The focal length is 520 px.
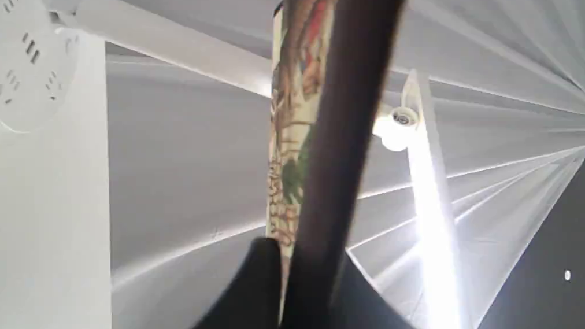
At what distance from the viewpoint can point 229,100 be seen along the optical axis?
1.380 m

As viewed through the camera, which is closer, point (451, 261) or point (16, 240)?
point (451, 261)

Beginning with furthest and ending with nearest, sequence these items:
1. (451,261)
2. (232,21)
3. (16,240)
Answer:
(232,21)
(16,240)
(451,261)

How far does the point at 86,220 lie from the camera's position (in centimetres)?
61.4

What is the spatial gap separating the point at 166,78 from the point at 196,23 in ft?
0.591

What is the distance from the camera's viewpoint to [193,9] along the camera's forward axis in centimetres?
124.6

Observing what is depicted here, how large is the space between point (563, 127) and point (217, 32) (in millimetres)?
955

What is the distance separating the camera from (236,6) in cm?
125.6

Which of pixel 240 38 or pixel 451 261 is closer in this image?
pixel 451 261

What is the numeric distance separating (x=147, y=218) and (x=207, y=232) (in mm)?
175

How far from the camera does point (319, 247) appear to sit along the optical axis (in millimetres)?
90

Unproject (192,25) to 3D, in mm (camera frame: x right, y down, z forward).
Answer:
(-244, -338, 1259)

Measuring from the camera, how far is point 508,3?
1289 mm

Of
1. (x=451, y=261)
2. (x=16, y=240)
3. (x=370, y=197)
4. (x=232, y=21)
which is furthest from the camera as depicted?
(x=370, y=197)

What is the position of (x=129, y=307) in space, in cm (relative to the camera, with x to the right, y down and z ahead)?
(-50.1, 44.1, 161.9)

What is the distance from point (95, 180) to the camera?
0.618 m

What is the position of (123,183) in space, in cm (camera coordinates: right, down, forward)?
(-47.2, 5.3, 145.9)

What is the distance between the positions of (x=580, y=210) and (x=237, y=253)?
8.130 feet

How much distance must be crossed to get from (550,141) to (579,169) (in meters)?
0.183

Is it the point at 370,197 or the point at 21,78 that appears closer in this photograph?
the point at 21,78

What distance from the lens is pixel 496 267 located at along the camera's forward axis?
65.20 inches

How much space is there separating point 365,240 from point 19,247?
1.208 meters

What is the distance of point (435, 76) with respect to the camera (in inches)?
53.40
